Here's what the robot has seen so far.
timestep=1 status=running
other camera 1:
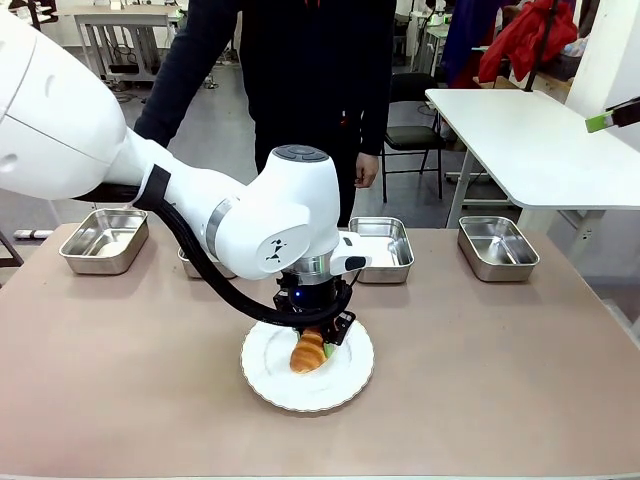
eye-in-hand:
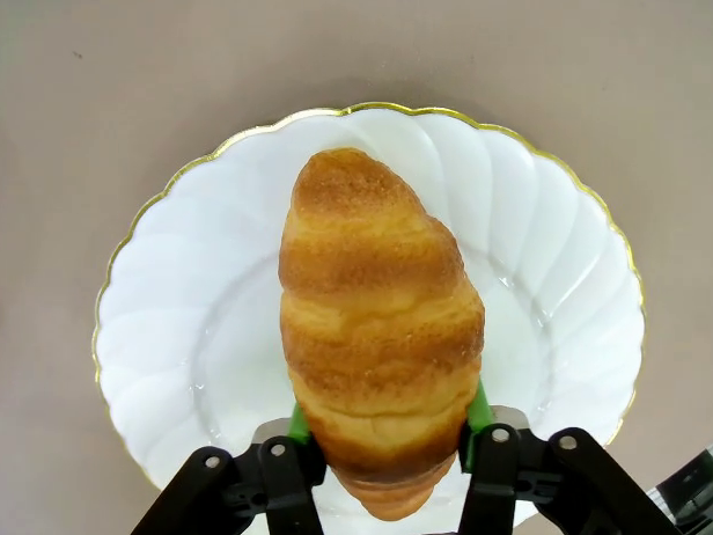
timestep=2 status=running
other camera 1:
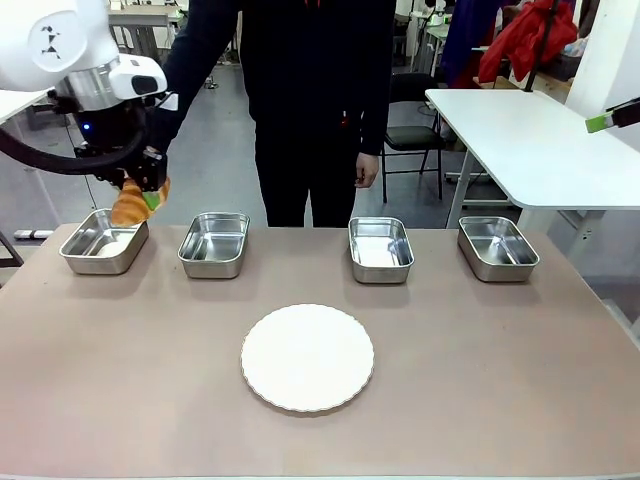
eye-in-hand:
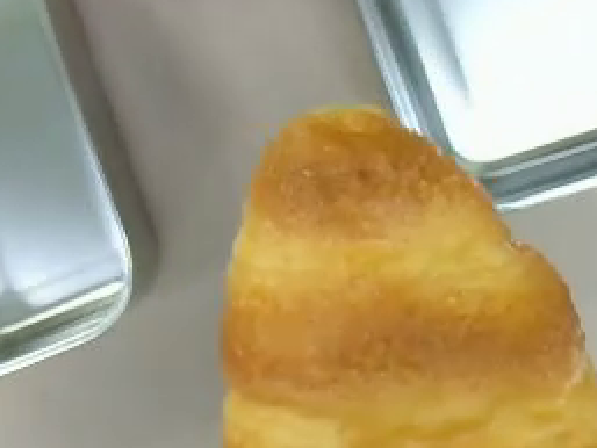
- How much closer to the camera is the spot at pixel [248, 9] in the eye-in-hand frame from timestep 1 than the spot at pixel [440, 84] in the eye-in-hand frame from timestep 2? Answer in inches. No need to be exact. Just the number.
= 9
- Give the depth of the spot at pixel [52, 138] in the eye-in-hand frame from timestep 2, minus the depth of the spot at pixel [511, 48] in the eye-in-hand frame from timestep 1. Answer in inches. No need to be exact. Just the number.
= 10
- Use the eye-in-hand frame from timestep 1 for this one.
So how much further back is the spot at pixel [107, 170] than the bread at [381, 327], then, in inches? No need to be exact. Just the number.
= 1
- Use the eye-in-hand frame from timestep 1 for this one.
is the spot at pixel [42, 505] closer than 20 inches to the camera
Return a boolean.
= true
